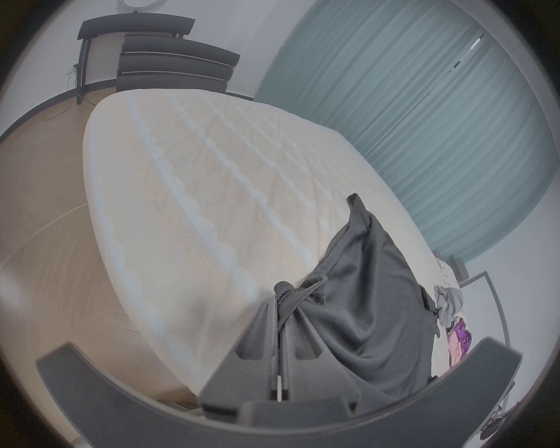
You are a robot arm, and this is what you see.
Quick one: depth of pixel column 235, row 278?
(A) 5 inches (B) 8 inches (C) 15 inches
(A)
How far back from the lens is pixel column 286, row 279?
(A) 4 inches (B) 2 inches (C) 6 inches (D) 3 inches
(C)
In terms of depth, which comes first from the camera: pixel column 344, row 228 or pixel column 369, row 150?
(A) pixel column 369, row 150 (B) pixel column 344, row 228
(B)
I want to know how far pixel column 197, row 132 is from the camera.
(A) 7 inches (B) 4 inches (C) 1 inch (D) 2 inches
(A)
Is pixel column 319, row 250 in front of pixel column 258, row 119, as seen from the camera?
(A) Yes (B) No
(A)
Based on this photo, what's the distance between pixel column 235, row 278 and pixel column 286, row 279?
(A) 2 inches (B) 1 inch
(A)
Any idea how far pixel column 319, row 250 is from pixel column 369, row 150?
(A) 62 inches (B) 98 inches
(A)
